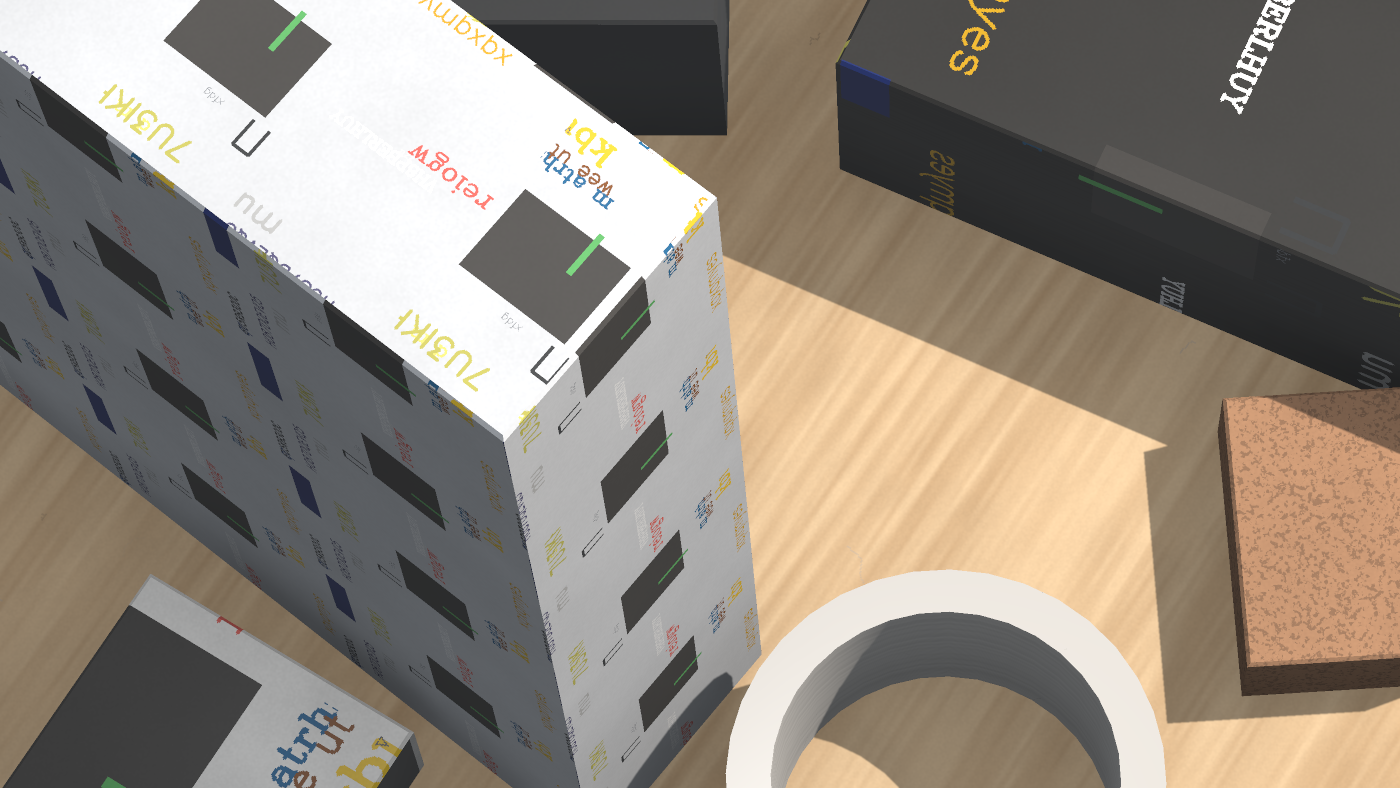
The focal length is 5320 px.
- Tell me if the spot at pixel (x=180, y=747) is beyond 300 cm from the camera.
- Nope.
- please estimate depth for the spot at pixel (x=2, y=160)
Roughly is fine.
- About 104 cm.
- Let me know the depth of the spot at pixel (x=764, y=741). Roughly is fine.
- About 116 cm.
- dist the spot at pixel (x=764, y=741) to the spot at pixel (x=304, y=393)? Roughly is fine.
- About 18 cm.
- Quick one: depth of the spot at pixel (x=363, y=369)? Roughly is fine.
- About 97 cm.
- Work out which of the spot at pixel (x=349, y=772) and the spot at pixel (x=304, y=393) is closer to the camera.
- The spot at pixel (x=304, y=393).
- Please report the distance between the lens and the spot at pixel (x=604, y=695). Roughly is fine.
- About 112 cm.
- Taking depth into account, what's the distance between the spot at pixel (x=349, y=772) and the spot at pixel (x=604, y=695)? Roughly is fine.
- About 9 cm.
